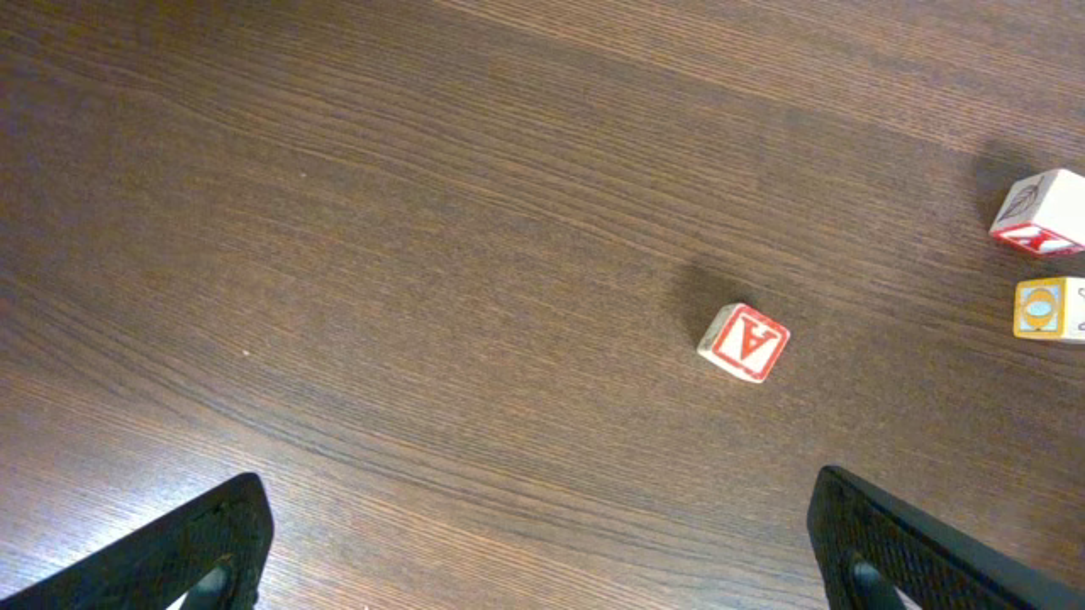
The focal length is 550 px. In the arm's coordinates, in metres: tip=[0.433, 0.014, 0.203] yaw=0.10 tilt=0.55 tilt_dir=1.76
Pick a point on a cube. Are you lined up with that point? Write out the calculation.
Cube: pixel (743, 341)
Spot straight below the gripper: (562, 401)
Offset right in the image ≈ 0.090 m
Offset up in the image ≈ 0.033 m
Image right, in the arm's axes = (cos(yaw), sin(yaw)) = (cos(0.10), sin(0.10)) = (0.995, 0.100)
Image up, in the arm's axes = (-sin(yaw), cos(yaw)) = (-0.100, 0.995)
Move = offset right × image right + offset up × image up = 0.090 × (0.995, 0.100) + 0.033 × (-0.100, 0.995) = (0.086, 0.042) m
Target = tip + move = (0.433, 0.014) + (0.086, 0.042) = (0.519, 0.056) m
Length of the move = √(0.086² + 0.042²) = 0.096 m
Lined up (within 0.02 m)? 0.096 ≥ 0.02, so no
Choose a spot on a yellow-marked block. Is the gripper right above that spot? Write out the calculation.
Yellow-marked block: pixel (1048, 307)
Spot straight below the gripper: (562, 401)
Offset right in the image ≈ 0.243 m
Offset up in the image ≈ 0.051 m
Image right, in the arm's axes = (cos(yaw), sin(yaw)) = (cos(0.10), sin(0.10)) = (0.995, 0.100)
Image up, in the arm's axes = (-sin(yaw), cos(yaw)) = (-0.100, 0.995)
Move = offset right × image right + offset up × image up = 0.243 × (0.995, 0.100) + 0.051 × (-0.100, 0.995) = (0.237, 0.075) m
Target = tip + move = (0.433, 0.014) + (0.237, 0.075) = (0.670, 0.089) m
Length of the move = √(0.237² + 0.075²) = 0.249 m
Lined up (within 0.02 m)? 0.249 ≥ 0.02, so no
